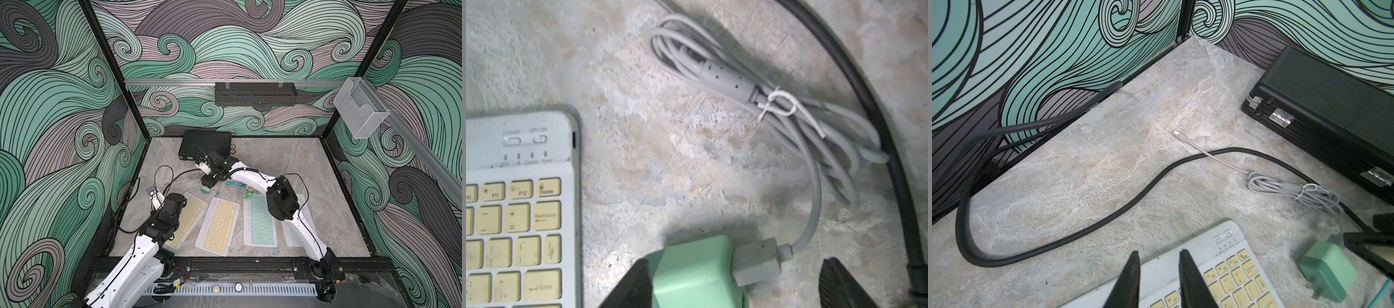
gap fingertips the mint-green plastic plug seen at 700,298 (cm): 4
